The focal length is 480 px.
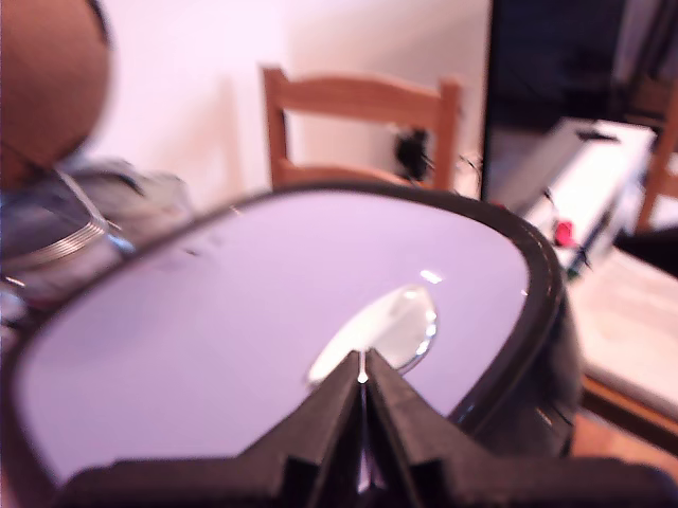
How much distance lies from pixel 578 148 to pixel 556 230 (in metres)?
0.406

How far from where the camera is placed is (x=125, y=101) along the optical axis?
563 millimetres

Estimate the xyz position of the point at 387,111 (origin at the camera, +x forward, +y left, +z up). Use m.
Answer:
(0.555, -0.051, 0.162)

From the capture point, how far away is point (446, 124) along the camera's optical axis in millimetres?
522

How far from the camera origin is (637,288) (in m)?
0.749

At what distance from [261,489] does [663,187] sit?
93.1cm

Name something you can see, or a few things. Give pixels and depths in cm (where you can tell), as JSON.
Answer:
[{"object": "wooden chair", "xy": [360, 113], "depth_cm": 57.6}, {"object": "lid", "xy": [213, 339]}, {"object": "oval metal button", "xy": [387, 327]}]

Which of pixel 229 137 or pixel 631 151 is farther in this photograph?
pixel 631 151

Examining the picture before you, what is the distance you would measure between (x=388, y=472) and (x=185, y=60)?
0.621 m

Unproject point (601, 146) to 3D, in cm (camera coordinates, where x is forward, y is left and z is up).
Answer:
(126.8, -67.9, 27.7)

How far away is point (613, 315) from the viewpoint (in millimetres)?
705

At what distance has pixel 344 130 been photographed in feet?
2.823

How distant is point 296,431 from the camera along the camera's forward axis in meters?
0.088

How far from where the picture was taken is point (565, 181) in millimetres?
1122

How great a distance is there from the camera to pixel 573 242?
3.018 feet

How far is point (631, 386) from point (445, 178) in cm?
36.1

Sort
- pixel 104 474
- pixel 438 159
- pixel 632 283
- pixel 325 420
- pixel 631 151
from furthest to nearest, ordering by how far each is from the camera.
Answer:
1. pixel 631 151
2. pixel 632 283
3. pixel 438 159
4. pixel 325 420
5. pixel 104 474

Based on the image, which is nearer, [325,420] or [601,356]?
[325,420]
